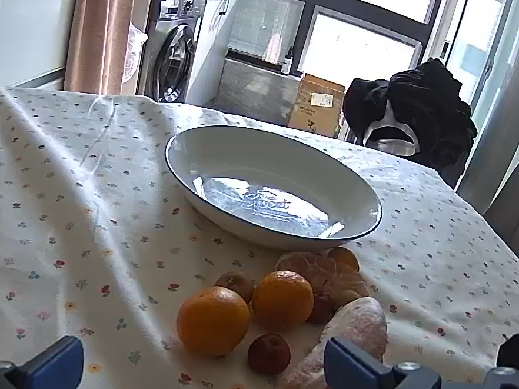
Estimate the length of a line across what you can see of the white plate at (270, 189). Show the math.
True span ≈ 19.6 cm
Edge pixels: (165, 154), (376, 225)
Span in pixels = √((376 − 165)² + (225 − 154)²) = 223 px
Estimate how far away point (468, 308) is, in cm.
35.1
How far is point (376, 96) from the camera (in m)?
1.256
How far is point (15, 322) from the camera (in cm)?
24.1
